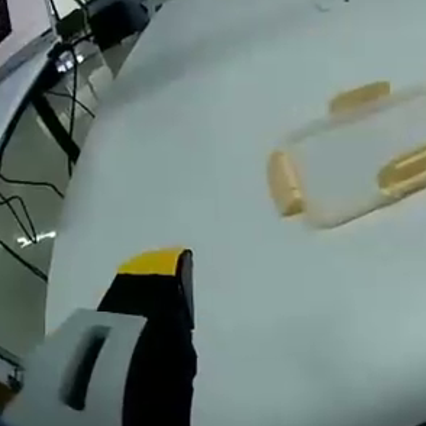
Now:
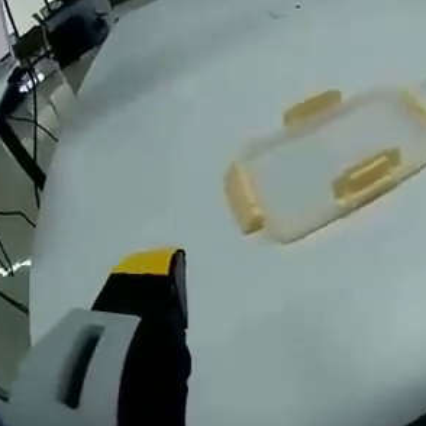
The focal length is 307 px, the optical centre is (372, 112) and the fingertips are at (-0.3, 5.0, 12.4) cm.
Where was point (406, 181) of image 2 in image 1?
out of view
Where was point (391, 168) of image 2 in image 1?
out of view
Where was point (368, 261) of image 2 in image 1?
[407, 252]
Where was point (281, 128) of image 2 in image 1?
[326, 115]
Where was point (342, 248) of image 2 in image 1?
[382, 237]
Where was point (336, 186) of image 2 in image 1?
[381, 175]
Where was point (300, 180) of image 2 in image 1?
[344, 167]
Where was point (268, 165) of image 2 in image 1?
[311, 150]
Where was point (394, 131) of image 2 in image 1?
out of view
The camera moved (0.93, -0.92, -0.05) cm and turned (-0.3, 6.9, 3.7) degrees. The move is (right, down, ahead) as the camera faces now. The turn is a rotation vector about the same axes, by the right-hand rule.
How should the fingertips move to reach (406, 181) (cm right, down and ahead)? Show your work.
Match in image 1: out of view, so can't triangulate
Depth ≈ 24.9 cm
Right of the camera ≈ 2.8 cm
Down from the camera ≈ 5.8 cm
From the fingertips = (right, down, depth) - fingertips = (2.8, 5.8, 24.9) - (-0.3, 5.0, 12.4) = (3.1, 0.8, 12.5) cm
Is that point where the fingertips would close? no
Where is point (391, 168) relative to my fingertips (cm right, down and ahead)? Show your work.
Match in image 1: out of view, so can't triangulate
Depth ≈ 23.9 cm
Right of the camera ≈ 1.6 cm
Down from the camera ≈ 4.5 cm
From the fingertips = (right, down, depth) - fingertips = (1.6, 4.5, 23.9) - (-0.3, 5.0, 12.4) = (1.9, -0.5, 11.5) cm
Is that point where the fingertips would close? no
